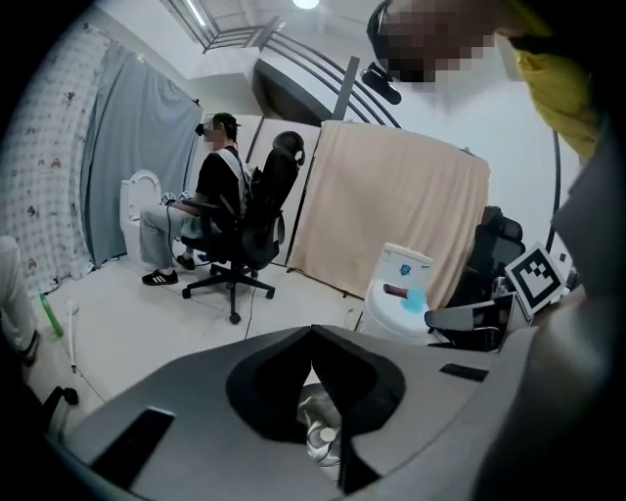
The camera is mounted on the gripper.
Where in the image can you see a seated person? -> 217,176
